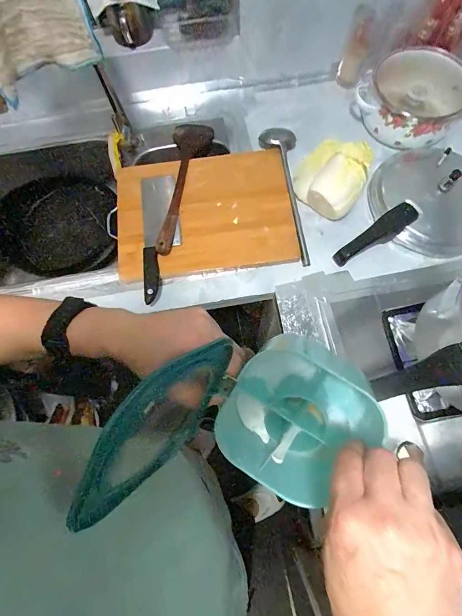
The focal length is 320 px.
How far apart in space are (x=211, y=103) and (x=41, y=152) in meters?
0.44

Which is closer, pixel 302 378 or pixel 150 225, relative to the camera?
pixel 302 378

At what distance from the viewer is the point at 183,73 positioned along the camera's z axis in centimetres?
78.4

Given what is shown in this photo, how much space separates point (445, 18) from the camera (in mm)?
682

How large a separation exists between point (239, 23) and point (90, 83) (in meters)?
0.36

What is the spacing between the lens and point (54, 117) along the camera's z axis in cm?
74.4

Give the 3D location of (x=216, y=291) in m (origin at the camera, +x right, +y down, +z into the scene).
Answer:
(-0.030, -0.034, 0.648)

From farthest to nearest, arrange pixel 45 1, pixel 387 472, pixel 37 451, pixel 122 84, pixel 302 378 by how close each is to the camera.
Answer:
pixel 122 84, pixel 45 1, pixel 302 378, pixel 37 451, pixel 387 472

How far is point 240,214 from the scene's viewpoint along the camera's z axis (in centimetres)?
67.5

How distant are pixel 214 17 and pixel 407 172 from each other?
0.55 metres

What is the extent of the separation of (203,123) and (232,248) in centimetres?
36.6

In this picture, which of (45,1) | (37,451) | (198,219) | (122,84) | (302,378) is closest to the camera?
(37,451)

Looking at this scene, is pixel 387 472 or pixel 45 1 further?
pixel 45 1

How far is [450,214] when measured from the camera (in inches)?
26.60

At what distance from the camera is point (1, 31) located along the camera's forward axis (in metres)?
0.43

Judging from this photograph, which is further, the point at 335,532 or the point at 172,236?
the point at 172,236

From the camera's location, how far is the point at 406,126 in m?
0.66

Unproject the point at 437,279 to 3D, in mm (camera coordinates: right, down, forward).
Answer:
(417, -57, 638)

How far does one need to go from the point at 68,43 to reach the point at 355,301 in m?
0.67

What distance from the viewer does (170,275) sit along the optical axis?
0.65 meters

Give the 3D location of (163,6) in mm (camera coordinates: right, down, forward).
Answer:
(-136, -607, 635)

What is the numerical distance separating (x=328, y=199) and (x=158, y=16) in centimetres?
52.0

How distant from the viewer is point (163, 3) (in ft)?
2.06
